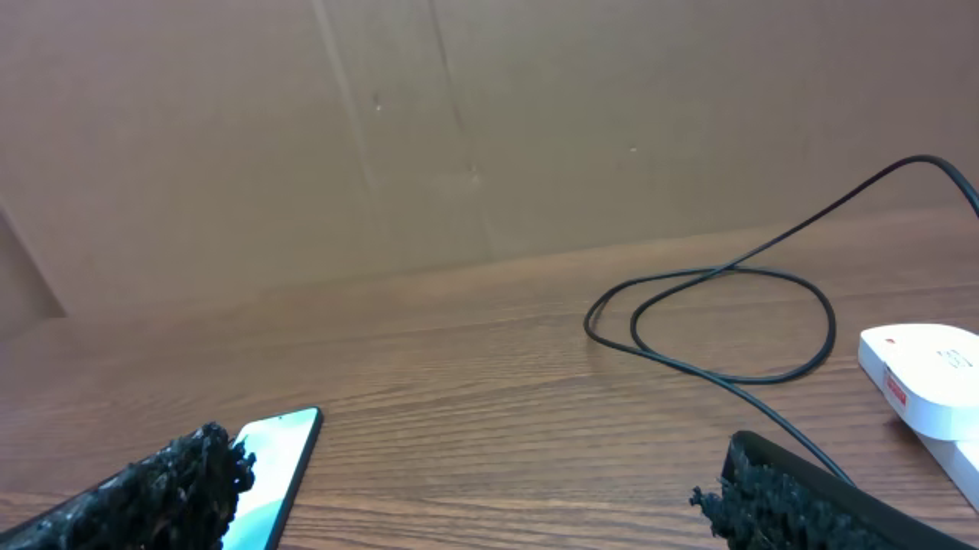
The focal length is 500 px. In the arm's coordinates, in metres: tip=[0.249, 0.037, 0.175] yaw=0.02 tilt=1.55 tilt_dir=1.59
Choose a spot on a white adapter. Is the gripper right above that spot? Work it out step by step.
White adapter: pixel (920, 358)
Going straight down, the gripper lands: below the image
Offset right in the image ~ 0.225 m
Offset up in the image ~ 0.170 m
Image right, in the arm's axes = (cos(yaw), sin(yaw)) = (cos(0.02), sin(0.02)) = (1.000, 0.020)
Image up, in the arm's axes = (-sin(yaw), cos(yaw)) = (-0.020, 1.000)
Move = offset right * image right + offset up * image up = 0.225 * (1.000, 0.020) + 0.170 * (-0.020, 1.000) = (0.222, 0.175) m
Goal = tip + move = (0.249, 0.037) + (0.222, 0.175) = (0.471, 0.212) m
Distance to move = sqrt(0.222**2 + 0.175**2) = 0.283 m
Lined up (within 0.02 m)? 0.283 >= 0.02, so no
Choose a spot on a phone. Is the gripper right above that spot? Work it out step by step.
Phone: pixel (277, 437)
Going straight down, the gripper lands: below the image
Offset right in the image ~ -0.220 m
Offset up in the image ~ 0.239 m
Image right, in the arm's axes = (cos(yaw), sin(yaw)) = (cos(0.02), sin(0.02)) = (1.000, 0.020)
Image up, in the arm's axes = (-sin(yaw), cos(yaw)) = (-0.020, 1.000)
Move = offset right * image right + offset up * image up = -0.220 * (1.000, 0.020) + 0.239 * (-0.020, 1.000) = (-0.225, 0.235) m
Goal = tip + move = (0.249, 0.037) + (-0.225, 0.235) = (0.024, 0.272) m
Distance to move = sqrt((-0.225)**2 + 0.235**2) = 0.325 m
Lined up (within 0.02 m)? 0.325 >= 0.02, so no
